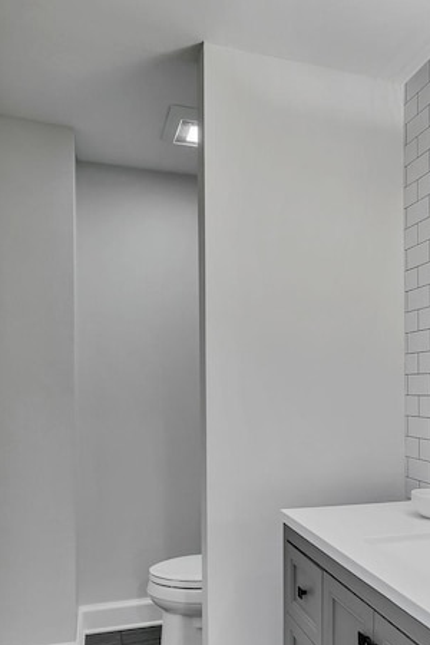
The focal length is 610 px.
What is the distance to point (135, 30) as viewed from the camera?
216 centimetres

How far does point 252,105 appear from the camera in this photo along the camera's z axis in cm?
223

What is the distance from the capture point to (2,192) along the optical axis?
9.30 feet

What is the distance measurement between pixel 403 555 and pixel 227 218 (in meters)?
1.25

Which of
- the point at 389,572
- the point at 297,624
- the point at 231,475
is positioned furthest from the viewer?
the point at 231,475

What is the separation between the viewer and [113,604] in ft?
10.5

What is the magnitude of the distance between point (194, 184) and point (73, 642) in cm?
243

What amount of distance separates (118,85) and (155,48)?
0.34 meters

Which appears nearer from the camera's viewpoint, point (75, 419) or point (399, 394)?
point (399, 394)

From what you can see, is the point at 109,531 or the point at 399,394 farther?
the point at 109,531

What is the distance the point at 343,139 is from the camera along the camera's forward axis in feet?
7.61

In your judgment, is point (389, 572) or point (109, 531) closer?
point (389, 572)

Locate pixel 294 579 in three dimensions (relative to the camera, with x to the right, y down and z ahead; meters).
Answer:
(0.24, 0.78, 1.77)

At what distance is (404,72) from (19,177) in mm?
1693

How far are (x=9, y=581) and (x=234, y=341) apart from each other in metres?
1.56

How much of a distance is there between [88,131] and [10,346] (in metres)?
1.06

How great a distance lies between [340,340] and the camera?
224cm

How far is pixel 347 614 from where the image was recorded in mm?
1406

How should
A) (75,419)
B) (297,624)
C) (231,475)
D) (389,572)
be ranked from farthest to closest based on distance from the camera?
1. (75,419)
2. (231,475)
3. (297,624)
4. (389,572)

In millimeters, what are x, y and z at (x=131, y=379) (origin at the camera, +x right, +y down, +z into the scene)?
(-447, 322, 3378)

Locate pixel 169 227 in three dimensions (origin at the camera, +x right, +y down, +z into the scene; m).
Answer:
(-0.24, -0.52, 3.49)

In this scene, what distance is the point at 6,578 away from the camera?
8.84ft

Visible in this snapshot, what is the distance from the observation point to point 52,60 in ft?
7.82
